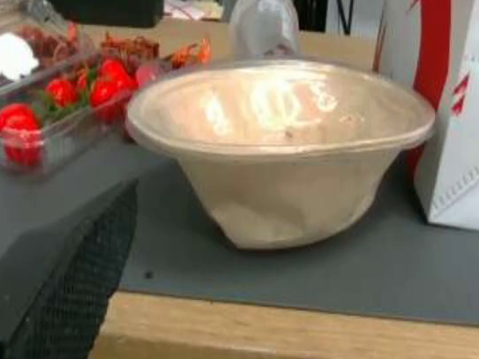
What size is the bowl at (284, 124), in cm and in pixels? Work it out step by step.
Actual span ~ 14.1 cm
Edge pixels: (228, 65), (366, 210)
Span in pixels = sqrt((366 - 228)**2 + (210 - 65)**2) = 200 px
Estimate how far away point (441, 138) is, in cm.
30.4
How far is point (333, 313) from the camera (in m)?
0.246
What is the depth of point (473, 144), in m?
0.299
